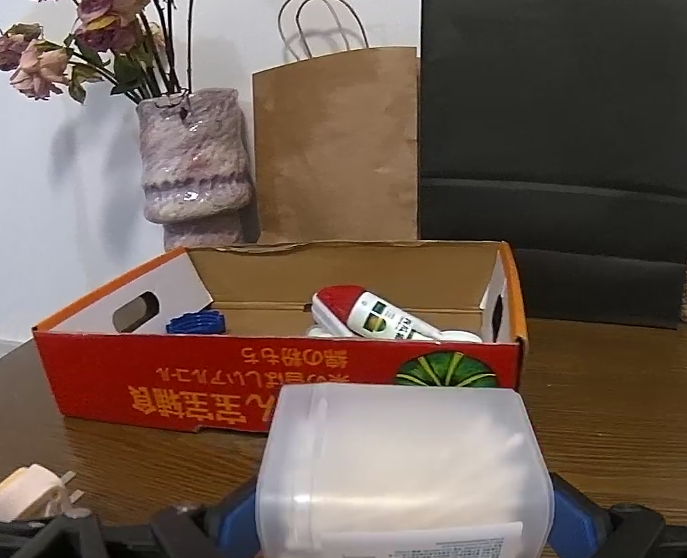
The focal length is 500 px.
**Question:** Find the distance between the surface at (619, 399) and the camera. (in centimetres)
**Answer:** Around 29.2 cm.

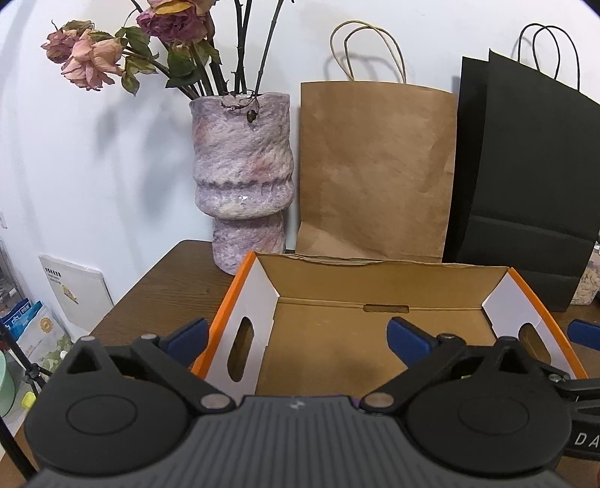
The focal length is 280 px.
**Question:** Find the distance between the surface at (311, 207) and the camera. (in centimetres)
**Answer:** Around 38.2 cm.

